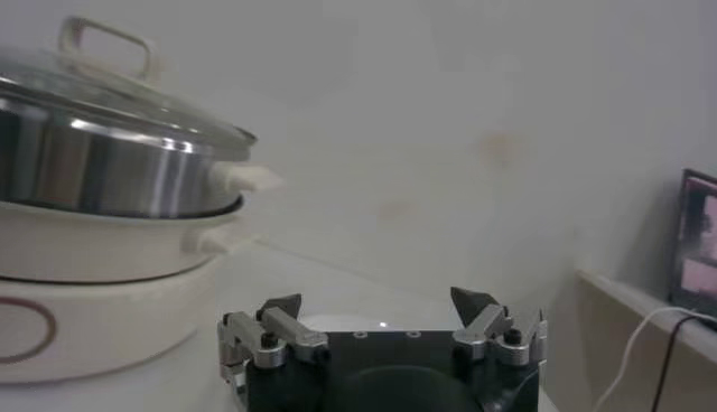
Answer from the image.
Estimate the distance from the camera to point (281, 77). (in mm) Reply in plain English.

Maybe 685 mm.

How far is point (383, 116) away from point (281, 77)? (in mm) Reply in plain English.

It comes to 203 mm.

What distance separates point (392, 283) from the camera? (in mm) Reply in plain English.

Point (392, 283) sits about 728 mm away.

Give me the depth of point (644, 73). (in mm) Reply in plain English.

Roughly 680 mm.

Guess how far point (183, 28) is from the lens. (in mm) Reply in plain English.

Close to 664 mm.

More than 2000 mm between the camera and point (279, 25)? (Y/N)

N

Point (383, 116): less than 280 mm from camera? (Y/N)

N

